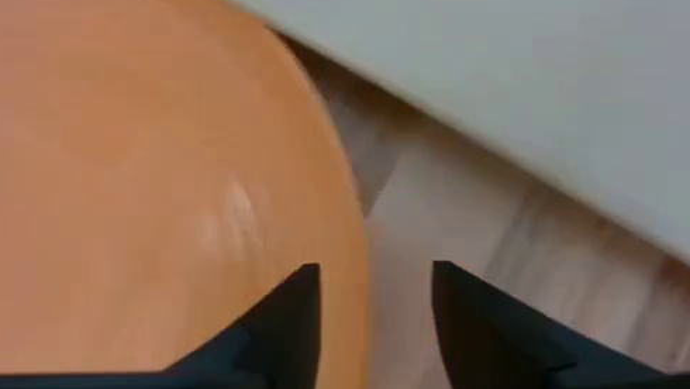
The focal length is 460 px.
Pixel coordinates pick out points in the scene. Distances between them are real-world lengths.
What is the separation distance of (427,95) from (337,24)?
0.134 ft

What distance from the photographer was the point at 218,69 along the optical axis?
16.2 cm

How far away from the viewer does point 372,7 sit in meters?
0.163

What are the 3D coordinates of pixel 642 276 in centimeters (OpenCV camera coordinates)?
(10.0, 2.8, 15.4)

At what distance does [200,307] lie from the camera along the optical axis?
159 millimetres

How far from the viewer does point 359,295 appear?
15.3 cm

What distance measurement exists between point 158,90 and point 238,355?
0.130 metres

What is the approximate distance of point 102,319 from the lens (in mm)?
159

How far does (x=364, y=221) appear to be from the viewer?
0.518 feet

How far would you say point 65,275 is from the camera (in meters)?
0.161

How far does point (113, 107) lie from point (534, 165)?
15.2 centimetres

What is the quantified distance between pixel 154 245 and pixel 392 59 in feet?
0.352

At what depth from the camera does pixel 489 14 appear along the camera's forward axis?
0.162m

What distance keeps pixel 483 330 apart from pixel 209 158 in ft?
0.381

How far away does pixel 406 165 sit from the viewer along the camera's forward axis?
0.159 meters

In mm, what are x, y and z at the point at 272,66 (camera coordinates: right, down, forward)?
(-26, -45, 160)

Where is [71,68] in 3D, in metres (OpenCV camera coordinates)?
(-0.102, -0.047, 0.167)

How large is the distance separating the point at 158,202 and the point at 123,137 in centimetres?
2.7
